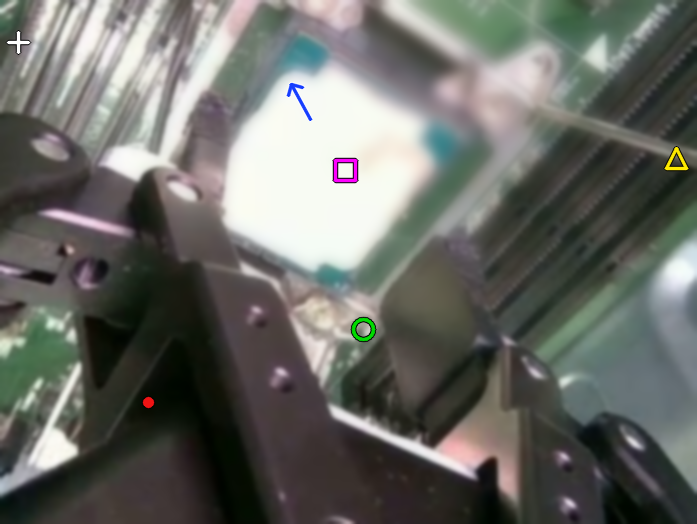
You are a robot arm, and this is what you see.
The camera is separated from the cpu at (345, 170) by 170 mm.
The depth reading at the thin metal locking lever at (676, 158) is 128 mm.
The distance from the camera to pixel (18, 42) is 152 mm.
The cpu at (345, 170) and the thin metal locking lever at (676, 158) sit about 70 mm from each other.
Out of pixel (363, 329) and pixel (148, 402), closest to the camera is pixel (148, 402).
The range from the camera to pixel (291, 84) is 157 mm.
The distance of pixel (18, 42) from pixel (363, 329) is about 114 mm.
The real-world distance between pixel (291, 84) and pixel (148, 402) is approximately 89 mm.
